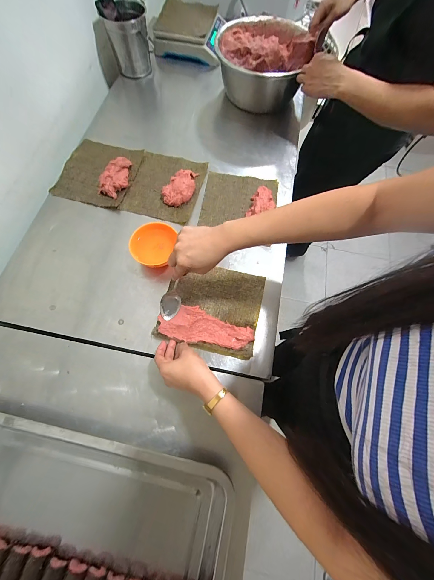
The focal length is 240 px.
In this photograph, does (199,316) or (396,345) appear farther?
(199,316)

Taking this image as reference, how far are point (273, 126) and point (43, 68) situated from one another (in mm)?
660

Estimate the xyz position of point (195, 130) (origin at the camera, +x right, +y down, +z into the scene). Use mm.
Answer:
(-65, -474, 706)

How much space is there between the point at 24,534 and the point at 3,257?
52.6 centimetres

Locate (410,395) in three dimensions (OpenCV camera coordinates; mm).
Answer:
(131, 72, 161)

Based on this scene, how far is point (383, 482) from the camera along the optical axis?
152mm

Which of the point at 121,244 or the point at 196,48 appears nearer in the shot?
the point at 121,244

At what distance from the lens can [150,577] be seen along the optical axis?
0.351m

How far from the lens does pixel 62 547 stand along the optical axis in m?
0.359

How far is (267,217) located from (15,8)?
2.697ft

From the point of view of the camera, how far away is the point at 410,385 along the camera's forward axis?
163mm

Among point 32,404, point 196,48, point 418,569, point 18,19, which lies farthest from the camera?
point 196,48

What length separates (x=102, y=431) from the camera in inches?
16.69

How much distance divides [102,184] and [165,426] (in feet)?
1.839

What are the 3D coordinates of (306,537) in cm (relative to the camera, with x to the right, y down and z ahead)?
(8.9, 24.8, 23.5)

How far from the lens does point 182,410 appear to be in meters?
0.432

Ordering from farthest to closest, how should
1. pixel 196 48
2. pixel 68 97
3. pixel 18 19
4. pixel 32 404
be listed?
1. pixel 196 48
2. pixel 68 97
3. pixel 18 19
4. pixel 32 404

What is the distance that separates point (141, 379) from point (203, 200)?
0.444m

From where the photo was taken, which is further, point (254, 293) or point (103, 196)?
point (103, 196)

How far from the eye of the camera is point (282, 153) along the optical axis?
671 millimetres

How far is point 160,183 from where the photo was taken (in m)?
0.625

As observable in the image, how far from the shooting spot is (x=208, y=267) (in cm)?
38.4

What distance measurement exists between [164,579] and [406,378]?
47.0cm
